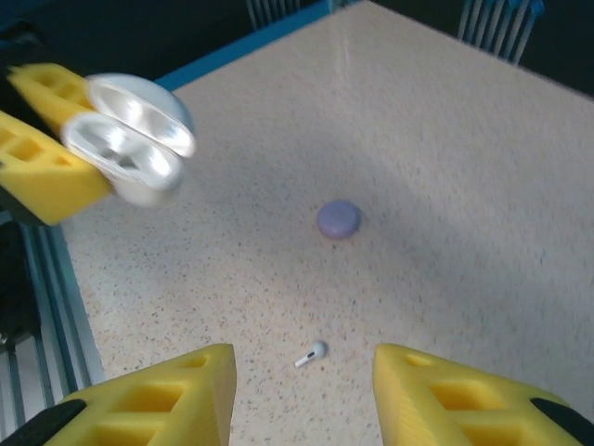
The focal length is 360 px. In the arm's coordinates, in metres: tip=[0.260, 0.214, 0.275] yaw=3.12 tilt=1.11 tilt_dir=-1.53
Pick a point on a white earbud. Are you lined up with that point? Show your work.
White earbud: at (313, 353)
Going straight down, the gripper lands: below the picture
Offset right in the picture ≈ -0.020 m
Offset up in the picture ≈ 0.086 m
Picture right, in the arm's axes = (cos(yaw), sin(yaw)) = (cos(3.12), sin(3.12)) = (-1.000, 0.022)
Picture up, in the arm's axes = (-sin(yaw), cos(yaw)) = (-0.022, -1.000)
Move = offset right × picture right + offset up × picture up = -0.020 × (-1.000, 0.022) + 0.086 × (-0.022, -1.000) = (0.018, -0.086) m
Target = tip + move = (0.260, 0.214) + (0.018, -0.086) = (0.278, 0.128) m
Distance to move = √(0.018² + (-0.086)²) = 0.088 m
Lined up (within 0.02 m)? 0.088 ≥ 0.02, so no
